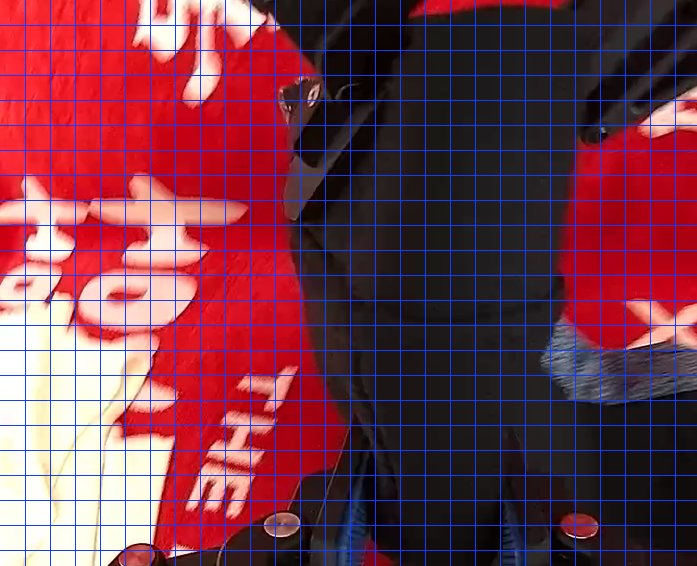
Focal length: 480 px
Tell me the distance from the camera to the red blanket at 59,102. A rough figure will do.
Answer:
39 centimeters.
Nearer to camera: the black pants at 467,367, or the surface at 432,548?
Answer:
The black pants at 467,367.
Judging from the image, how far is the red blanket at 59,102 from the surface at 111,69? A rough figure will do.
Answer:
8 centimeters.
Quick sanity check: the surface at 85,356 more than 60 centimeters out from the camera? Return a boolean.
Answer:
False
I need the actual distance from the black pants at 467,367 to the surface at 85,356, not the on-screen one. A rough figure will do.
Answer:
40 centimeters.
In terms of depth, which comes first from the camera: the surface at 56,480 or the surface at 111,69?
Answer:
The surface at 56,480.
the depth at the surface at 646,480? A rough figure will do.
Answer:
19 centimeters.
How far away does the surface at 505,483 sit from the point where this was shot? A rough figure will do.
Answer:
9 centimeters.
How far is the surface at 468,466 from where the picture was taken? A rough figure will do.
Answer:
8 centimeters.
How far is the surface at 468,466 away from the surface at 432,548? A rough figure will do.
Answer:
3 centimeters.
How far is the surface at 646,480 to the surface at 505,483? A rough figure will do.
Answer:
16 centimeters.
